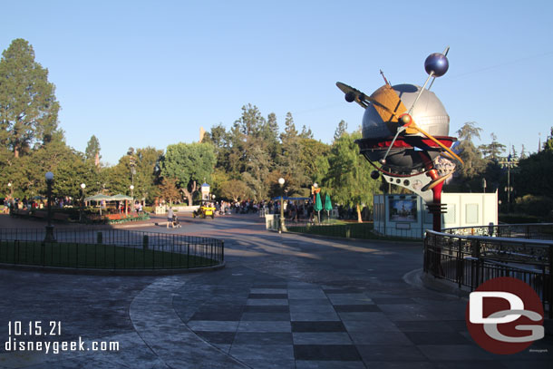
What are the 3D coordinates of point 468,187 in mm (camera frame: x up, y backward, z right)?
(-370, -63344, 26051)

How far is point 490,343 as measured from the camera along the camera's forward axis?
23.8 feet

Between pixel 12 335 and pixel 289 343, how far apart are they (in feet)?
14.6

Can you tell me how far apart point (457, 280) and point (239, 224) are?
32.0 m

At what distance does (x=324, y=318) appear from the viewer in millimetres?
9070

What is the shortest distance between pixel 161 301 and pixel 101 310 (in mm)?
1485

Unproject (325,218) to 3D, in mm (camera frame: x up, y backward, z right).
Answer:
(-3528, -47750, 5060)

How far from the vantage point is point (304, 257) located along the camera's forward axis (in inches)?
760

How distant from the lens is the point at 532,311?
304 inches

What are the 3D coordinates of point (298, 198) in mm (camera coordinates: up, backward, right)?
(-1626, -55750, 2656)

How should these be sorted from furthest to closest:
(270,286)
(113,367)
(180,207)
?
(180,207) → (270,286) → (113,367)

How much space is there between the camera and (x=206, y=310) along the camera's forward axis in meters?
9.73

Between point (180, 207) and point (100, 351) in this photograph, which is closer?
point (100, 351)

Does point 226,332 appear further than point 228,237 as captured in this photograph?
No

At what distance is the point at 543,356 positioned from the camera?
265 inches

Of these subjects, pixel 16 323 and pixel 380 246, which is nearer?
pixel 16 323

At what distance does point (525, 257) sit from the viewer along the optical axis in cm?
860

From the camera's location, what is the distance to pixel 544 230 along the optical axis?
21.6 meters

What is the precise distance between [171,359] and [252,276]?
751 centimetres

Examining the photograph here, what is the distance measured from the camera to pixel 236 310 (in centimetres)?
976

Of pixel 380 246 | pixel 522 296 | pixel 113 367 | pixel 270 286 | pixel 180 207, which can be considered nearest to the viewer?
pixel 113 367

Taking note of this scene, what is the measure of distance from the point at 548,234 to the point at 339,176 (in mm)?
26185

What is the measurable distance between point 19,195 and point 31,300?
7175 centimetres
